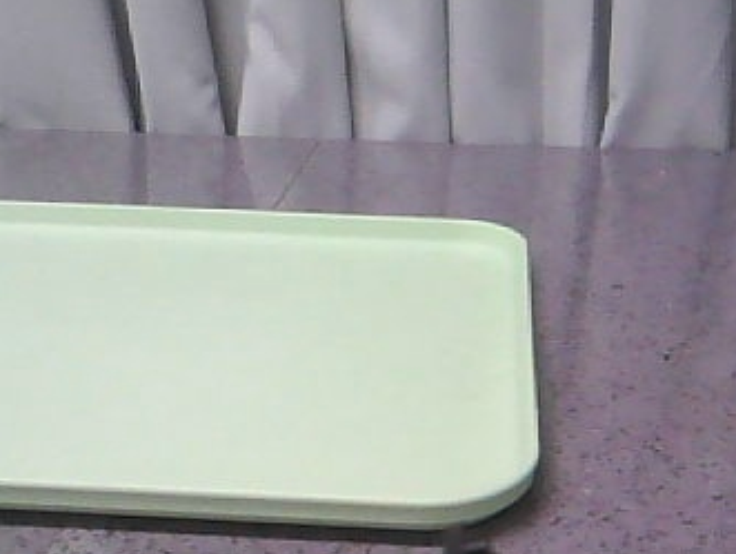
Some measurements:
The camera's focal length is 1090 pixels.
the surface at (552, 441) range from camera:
34.8 cm
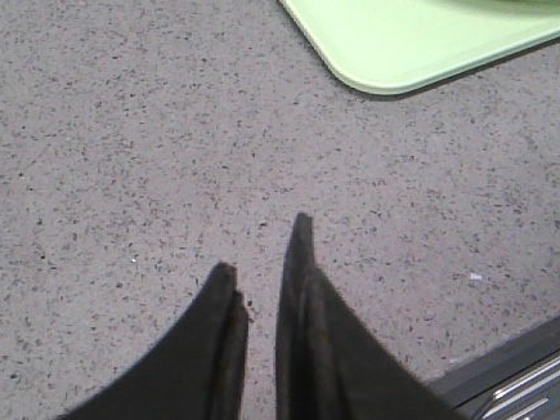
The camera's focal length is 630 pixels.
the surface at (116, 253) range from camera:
29.9 cm
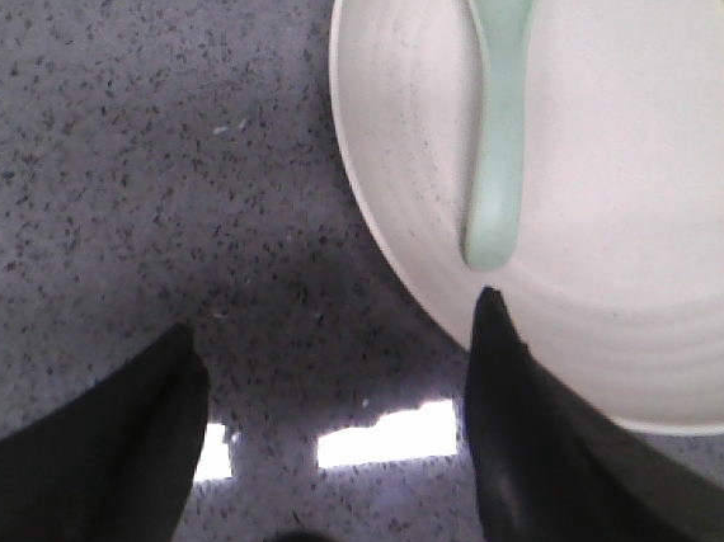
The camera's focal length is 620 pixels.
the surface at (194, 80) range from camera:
21.8 cm
